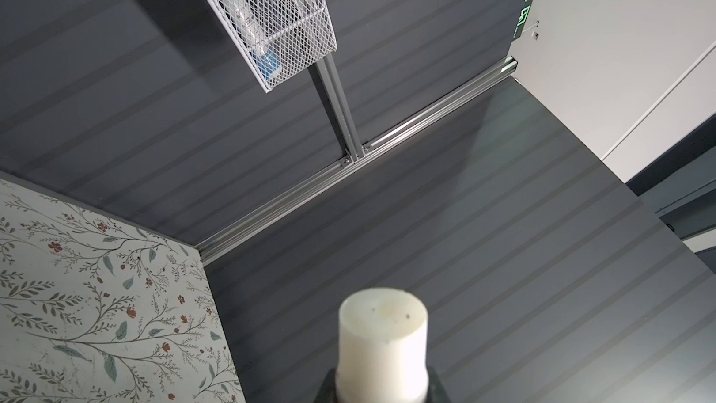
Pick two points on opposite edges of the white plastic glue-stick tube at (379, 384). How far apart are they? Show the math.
Real size ≈ 2.3 cm
Opposite edges: (335, 384), (427, 384)
Size in pixels = 427 − 335 = 92 px
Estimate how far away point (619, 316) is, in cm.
58.4
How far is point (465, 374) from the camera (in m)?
0.591
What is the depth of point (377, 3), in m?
0.493
